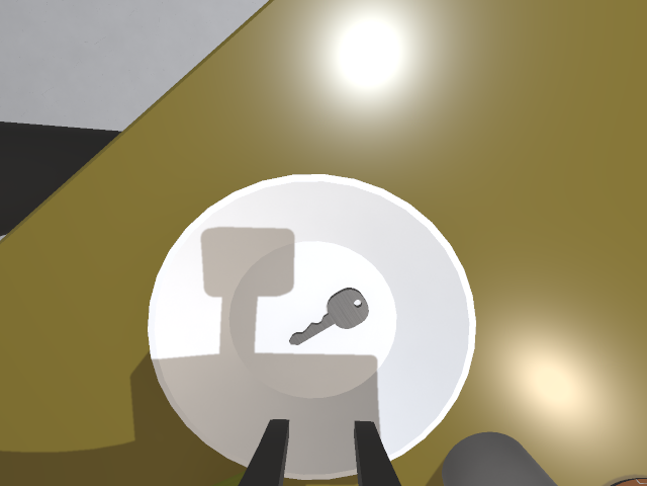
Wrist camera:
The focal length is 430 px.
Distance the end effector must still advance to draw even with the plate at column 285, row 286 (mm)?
96 millimeters
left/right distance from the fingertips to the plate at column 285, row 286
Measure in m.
0.019 meters to the left
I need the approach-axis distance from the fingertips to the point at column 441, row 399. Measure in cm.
8.2 centimeters
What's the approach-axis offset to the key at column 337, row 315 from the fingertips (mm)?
94 millimeters
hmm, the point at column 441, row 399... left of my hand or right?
right
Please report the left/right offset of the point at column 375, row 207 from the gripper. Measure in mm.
22 millimeters to the right
